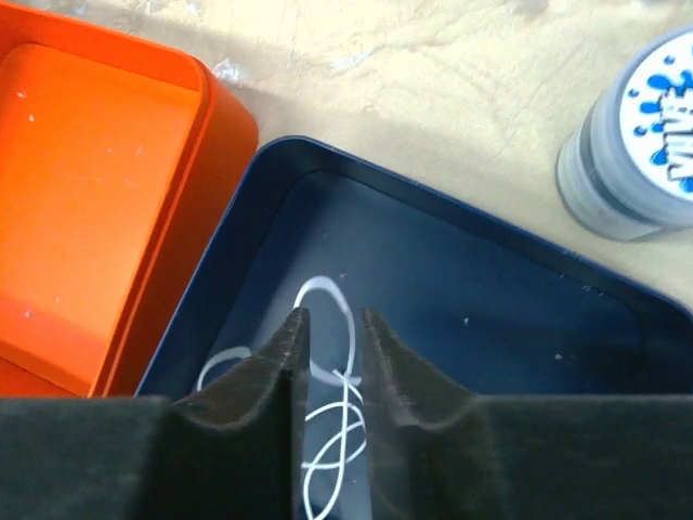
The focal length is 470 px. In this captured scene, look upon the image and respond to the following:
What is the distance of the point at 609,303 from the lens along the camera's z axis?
0.695ft

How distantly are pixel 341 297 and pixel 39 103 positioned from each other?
221mm

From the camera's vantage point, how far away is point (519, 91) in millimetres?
232

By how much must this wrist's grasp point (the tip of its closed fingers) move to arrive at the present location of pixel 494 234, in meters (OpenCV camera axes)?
(0.067, -0.028, 0.052)

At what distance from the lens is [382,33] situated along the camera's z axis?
0.249 metres

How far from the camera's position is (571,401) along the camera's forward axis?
3.4cm

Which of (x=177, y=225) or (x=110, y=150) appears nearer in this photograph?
(x=177, y=225)

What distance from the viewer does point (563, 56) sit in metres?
0.230

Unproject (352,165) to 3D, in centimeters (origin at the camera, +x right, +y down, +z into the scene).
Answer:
(0.2, -3.9, 19.7)

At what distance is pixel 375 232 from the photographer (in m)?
0.236

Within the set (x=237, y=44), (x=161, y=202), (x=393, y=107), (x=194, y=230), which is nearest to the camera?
(x=161, y=202)

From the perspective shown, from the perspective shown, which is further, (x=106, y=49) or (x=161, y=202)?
(x=106, y=49)

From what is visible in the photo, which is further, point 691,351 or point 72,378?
point 72,378

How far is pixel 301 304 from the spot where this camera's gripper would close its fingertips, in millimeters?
92

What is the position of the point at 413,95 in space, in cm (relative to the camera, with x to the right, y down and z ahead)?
(3.4, -8.4, 24.2)

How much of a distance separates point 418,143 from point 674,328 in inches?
5.36

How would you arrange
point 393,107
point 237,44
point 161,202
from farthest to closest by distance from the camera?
1. point 237,44
2. point 393,107
3. point 161,202

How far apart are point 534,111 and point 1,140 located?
309mm

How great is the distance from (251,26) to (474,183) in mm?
152

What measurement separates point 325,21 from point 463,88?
84 mm

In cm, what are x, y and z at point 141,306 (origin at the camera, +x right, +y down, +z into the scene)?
(-8.9, 2.0, 20.2)

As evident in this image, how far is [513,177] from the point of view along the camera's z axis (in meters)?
0.229

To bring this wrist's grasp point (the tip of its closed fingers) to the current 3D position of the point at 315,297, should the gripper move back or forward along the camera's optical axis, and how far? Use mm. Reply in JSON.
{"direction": "forward", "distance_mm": 89}

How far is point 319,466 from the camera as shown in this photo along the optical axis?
9.07 inches

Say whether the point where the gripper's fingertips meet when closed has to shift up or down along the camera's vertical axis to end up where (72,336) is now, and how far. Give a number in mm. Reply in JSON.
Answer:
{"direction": "down", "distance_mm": 26}

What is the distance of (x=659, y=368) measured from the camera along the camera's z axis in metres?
0.185

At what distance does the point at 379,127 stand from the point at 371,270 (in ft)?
0.243
